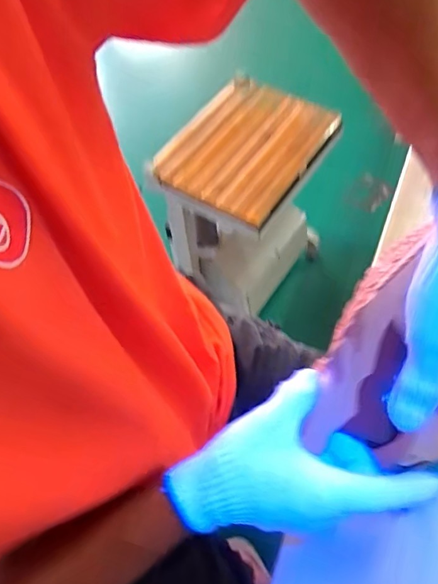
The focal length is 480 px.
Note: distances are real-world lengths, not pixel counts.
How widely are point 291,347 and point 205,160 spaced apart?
1.777ft

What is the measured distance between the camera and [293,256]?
146.5 centimetres

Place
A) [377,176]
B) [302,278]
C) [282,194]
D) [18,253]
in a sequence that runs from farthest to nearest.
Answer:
[377,176] → [302,278] → [282,194] → [18,253]

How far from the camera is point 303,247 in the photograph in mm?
1450

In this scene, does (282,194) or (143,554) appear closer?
(143,554)

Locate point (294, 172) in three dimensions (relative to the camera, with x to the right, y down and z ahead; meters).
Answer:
(0.160, -0.247, 1.021)

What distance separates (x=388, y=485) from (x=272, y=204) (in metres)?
0.747

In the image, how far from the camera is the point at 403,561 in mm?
380

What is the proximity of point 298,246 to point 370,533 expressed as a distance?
111.1 centimetres

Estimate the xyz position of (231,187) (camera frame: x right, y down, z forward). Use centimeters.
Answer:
(2.8, -21.0, 100.4)

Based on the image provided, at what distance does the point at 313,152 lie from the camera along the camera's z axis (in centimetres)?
104.9

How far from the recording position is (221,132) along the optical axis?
3.575ft

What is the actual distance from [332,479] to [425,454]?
0.094m

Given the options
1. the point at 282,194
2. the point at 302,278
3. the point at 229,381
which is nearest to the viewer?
the point at 229,381

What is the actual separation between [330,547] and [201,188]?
0.755 metres

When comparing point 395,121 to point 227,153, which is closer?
point 395,121

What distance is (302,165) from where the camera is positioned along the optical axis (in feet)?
3.365

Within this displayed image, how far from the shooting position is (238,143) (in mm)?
1064

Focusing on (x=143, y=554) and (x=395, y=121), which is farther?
(x=143, y=554)

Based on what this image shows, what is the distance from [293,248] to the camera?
1.443 metres

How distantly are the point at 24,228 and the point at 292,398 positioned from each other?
0.711ft

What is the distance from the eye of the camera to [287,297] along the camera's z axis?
57.36 inches

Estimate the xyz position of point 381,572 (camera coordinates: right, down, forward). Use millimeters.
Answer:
(137, 236, 376)
